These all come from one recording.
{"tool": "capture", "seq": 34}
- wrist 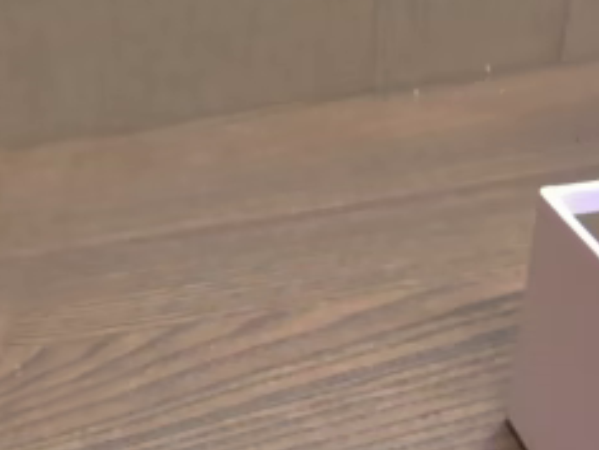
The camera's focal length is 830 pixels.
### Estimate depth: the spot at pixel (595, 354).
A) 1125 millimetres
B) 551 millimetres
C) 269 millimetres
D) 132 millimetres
C

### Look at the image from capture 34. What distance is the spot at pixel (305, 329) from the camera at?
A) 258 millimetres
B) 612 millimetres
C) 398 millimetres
C

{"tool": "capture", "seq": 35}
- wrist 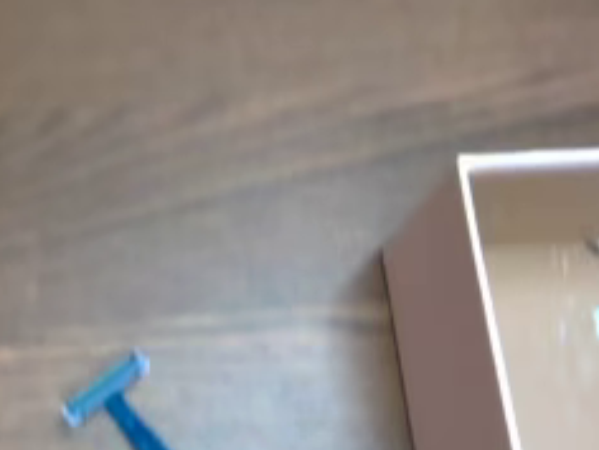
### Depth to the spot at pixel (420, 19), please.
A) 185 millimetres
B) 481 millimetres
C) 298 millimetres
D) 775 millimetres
B

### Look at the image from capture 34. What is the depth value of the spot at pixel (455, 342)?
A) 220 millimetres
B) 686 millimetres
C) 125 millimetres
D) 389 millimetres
D

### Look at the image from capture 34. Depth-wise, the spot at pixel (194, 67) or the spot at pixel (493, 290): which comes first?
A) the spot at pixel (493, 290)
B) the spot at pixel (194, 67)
A

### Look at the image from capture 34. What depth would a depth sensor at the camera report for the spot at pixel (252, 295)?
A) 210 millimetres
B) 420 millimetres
B

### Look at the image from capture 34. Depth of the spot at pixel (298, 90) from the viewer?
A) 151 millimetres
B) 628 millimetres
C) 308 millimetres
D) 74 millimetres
B

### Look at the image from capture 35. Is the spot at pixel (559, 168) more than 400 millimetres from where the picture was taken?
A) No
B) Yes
A

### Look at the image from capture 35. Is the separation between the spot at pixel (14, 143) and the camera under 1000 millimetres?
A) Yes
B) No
A

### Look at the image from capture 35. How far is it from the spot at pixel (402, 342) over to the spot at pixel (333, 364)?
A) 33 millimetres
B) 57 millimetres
A

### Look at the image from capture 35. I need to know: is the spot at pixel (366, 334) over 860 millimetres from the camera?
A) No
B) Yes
A

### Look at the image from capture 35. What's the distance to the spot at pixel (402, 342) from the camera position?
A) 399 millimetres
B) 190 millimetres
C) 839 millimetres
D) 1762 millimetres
A

